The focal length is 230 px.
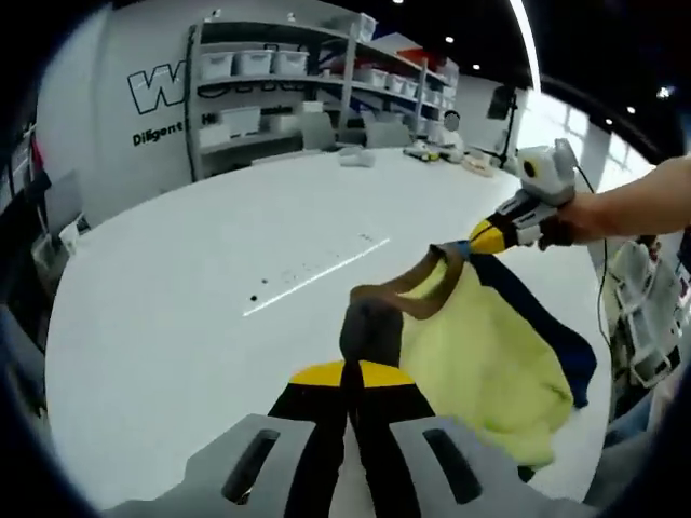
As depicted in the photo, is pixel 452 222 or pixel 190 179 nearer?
pixel 452 222

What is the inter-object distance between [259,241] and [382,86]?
2889 mm

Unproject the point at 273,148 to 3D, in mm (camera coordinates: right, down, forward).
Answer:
(-816, -1178, 2156)

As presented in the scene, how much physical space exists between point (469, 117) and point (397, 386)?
5.62m

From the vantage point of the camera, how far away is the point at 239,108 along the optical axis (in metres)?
1.51

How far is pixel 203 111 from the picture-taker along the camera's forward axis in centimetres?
153.8

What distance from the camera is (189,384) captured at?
17.2 centimetres

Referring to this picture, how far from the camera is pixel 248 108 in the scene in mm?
1582

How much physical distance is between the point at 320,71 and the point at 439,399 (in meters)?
3.08

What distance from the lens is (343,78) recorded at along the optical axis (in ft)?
5.90

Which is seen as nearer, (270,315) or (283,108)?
(270,315)

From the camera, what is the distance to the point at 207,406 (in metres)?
0.16

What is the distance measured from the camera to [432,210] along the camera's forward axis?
552mm

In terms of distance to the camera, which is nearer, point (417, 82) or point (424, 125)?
point (417, 82)

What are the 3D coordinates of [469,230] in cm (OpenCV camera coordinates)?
(28.6, -6.8, 49.7)

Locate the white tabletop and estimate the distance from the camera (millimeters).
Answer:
(184, 291), 270 millimeters

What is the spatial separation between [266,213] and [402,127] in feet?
4.44

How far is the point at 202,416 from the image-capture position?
150mm
